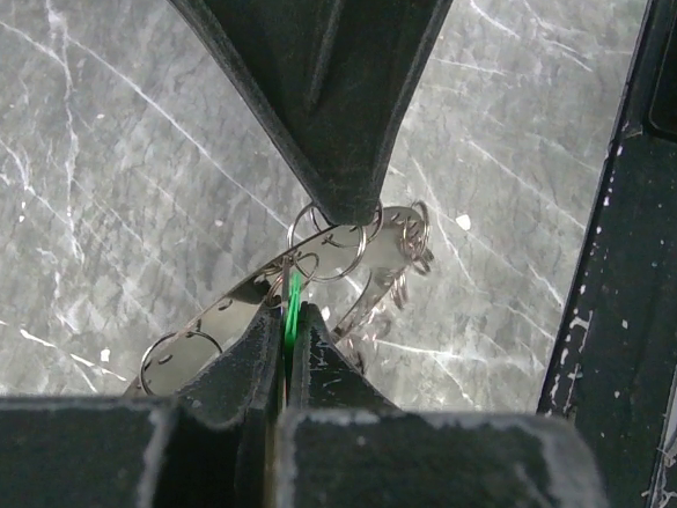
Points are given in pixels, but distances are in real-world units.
point-to-point distance point x=498, y=53–point x=266, y=166: 185 mm
point x=525, y=142 depth: 341 mm
point x=282, y=81 distance from viewpoint: 111 mm
range to point x=661, y=182: 325 mm
viewer distance to point x=146, y=93: 368 mm
distance from point x=661, y=182 to point x=146, y=93: 361 mm
depth to point x=266, y=166: 345 mm
point x=282, y=81 to point x=52, y=273 dist: 288 mm
